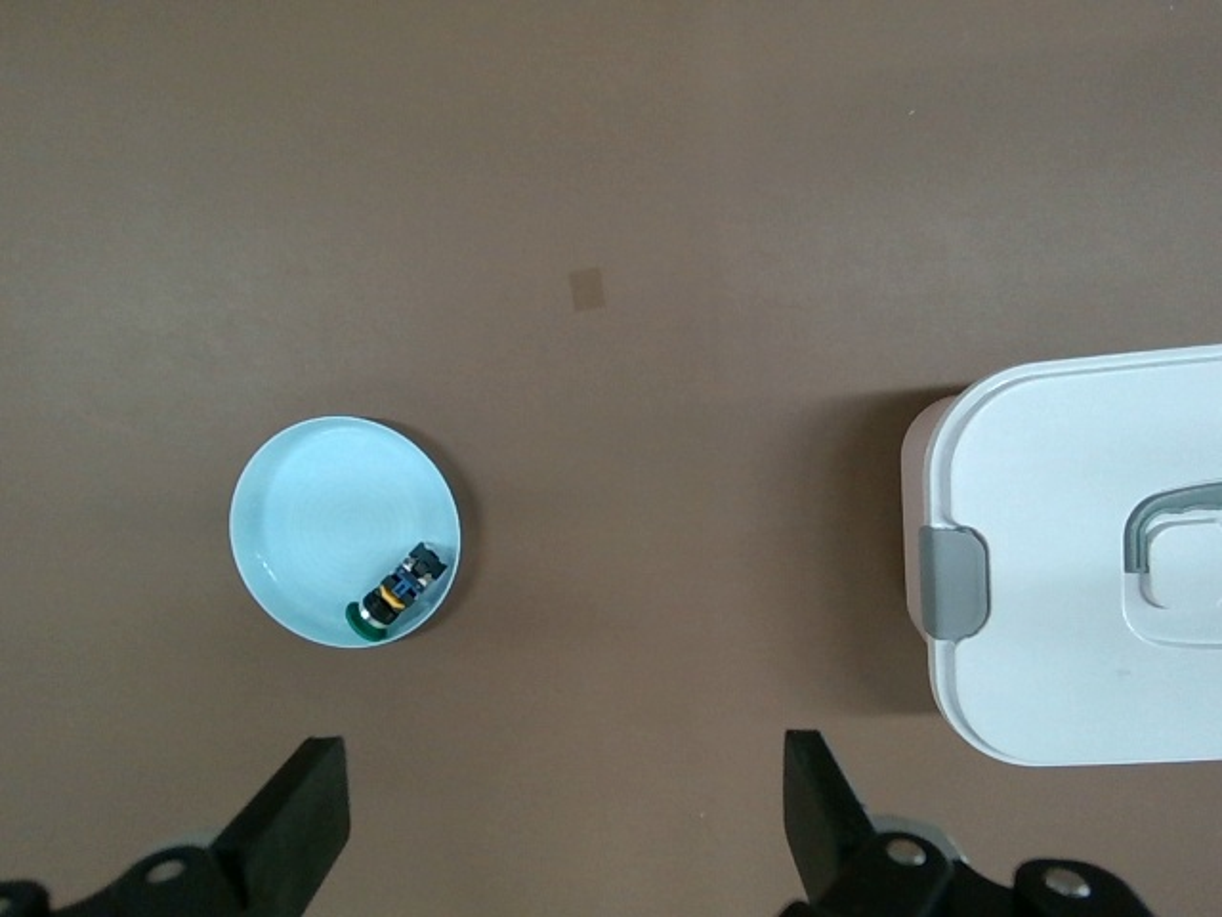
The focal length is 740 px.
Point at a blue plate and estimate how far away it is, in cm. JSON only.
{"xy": [337, 495], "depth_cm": 59.0}
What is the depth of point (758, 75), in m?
0.53
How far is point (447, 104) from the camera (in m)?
0.55
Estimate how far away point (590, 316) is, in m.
0.56
